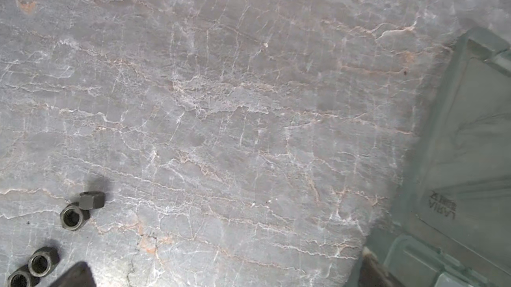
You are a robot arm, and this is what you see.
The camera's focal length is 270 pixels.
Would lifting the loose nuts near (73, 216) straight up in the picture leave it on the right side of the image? no
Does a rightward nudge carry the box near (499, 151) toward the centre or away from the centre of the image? away from the centre
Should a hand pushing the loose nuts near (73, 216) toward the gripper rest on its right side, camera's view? no
